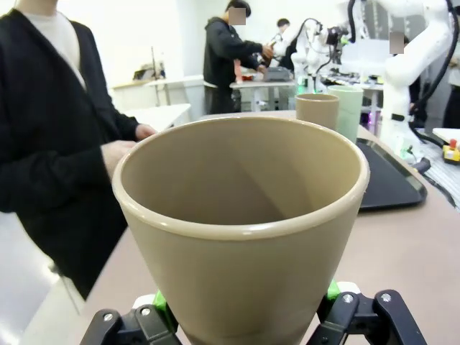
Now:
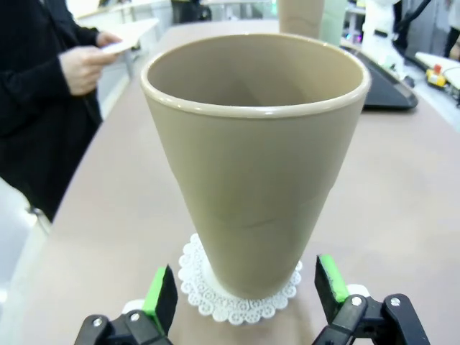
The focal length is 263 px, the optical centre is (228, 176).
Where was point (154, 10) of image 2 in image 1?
[187, 88]
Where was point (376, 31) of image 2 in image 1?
[393, 115]
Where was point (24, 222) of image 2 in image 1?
[47, 280]
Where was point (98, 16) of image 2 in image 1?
[133, 89]
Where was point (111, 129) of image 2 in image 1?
hidden
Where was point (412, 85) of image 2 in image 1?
[428, 167]
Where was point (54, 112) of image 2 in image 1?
[93, 196]
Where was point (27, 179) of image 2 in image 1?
[62, 250]
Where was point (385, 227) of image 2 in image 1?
hidden
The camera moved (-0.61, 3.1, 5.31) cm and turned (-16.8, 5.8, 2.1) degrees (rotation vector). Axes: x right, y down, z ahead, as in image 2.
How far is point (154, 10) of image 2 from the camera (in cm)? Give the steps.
Same point in image 1: (187, 88)
Lens distortion: too large to triangulate
Depth by eye ≈ 311.2 cm
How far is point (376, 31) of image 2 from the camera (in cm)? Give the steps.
Same point in image 1: (393, 115)
Lens distortion: too large to triangulate
Depth by eye ≈ 73.9 cm
